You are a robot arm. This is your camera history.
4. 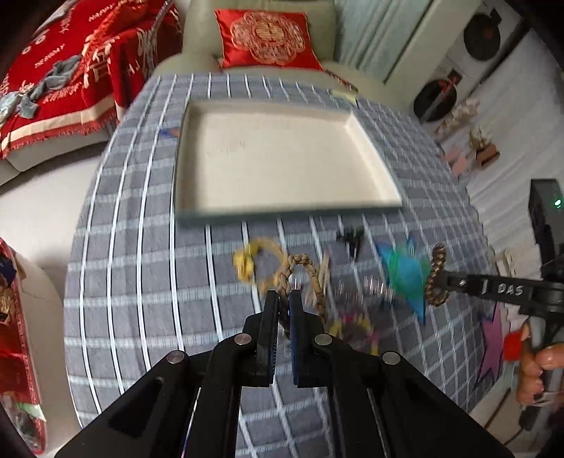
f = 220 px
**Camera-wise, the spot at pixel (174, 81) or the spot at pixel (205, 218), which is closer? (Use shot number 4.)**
The spot at pixel (205, 218) is the nearer one.

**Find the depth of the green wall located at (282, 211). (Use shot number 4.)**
The green wall located at (282, 211) sits about 22.2 cm away.

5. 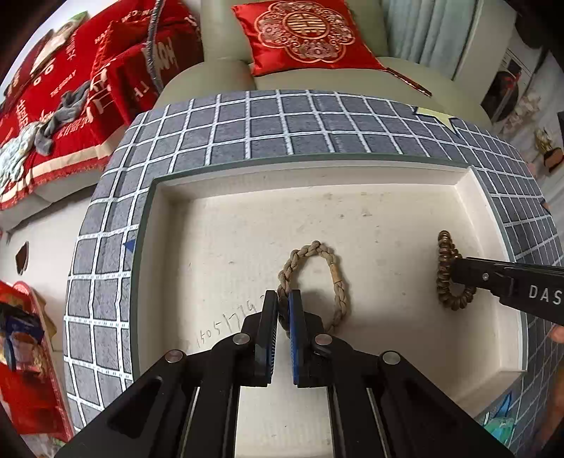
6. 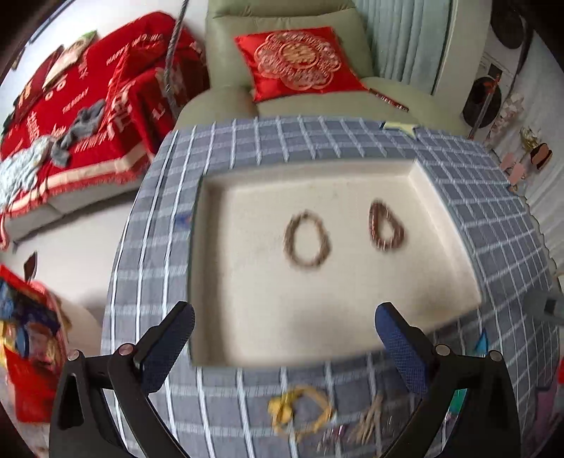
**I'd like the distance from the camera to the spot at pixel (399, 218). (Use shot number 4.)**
The depth is 30.4 cm.

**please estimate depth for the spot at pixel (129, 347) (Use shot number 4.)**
About 15.3 cm from the camera.

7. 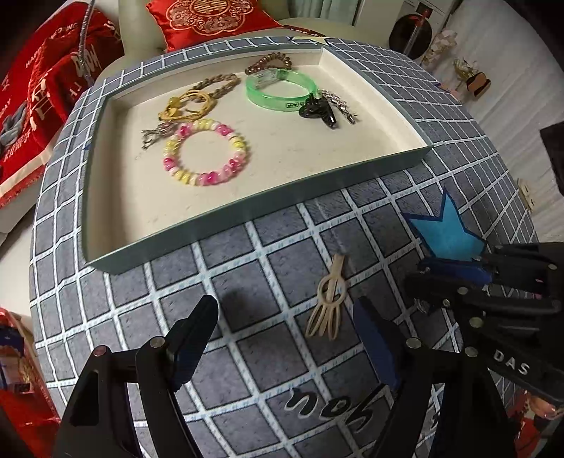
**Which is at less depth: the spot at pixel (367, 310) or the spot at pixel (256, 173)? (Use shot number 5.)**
The spot at pixel (367, 310) is closer to the camera.

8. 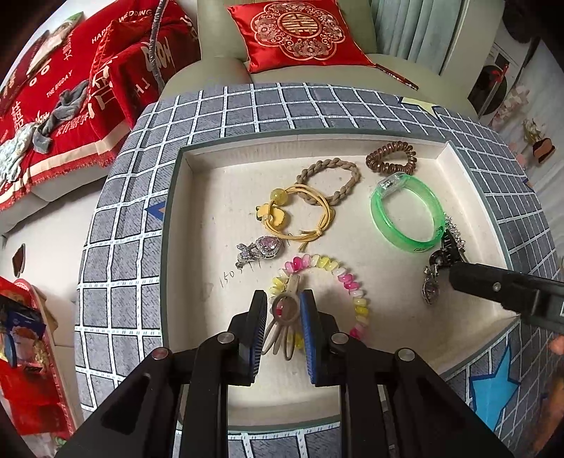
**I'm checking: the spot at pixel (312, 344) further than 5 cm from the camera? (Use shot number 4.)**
yes

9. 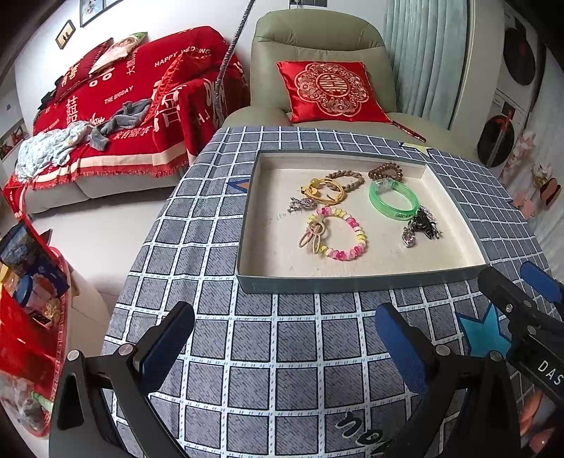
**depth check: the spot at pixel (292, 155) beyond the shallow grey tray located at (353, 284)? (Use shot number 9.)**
yes

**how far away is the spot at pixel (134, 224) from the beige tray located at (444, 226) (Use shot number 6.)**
Best guess: 40.8 cm.

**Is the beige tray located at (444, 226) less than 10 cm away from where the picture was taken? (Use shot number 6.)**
no

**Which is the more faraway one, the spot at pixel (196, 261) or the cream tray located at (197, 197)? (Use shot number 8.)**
the cream tray located at (197, 197)

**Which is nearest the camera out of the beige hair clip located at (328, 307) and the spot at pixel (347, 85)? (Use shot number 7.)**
The beige hair clip located at (328, 307) is nearer the lens.

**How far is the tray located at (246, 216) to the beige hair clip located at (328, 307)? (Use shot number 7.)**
Roughly 7.8 cm in a straight line.

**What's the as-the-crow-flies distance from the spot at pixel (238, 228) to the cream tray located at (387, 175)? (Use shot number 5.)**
I get 13.0 cm.

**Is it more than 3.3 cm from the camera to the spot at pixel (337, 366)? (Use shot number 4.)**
yes

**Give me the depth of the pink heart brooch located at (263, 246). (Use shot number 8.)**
Roughly 15.4 cm.

